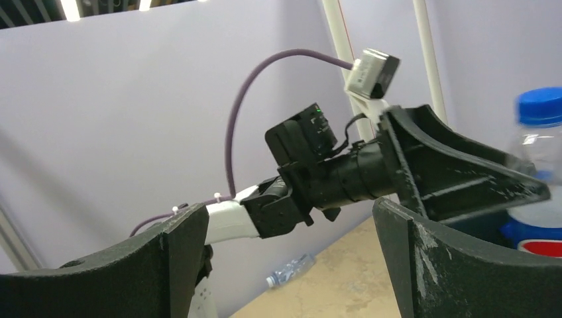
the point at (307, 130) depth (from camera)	11.9in
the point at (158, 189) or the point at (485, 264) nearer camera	the point at (485, 264)
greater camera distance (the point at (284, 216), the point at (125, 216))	the point at (125, 216)
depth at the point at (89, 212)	26.4in
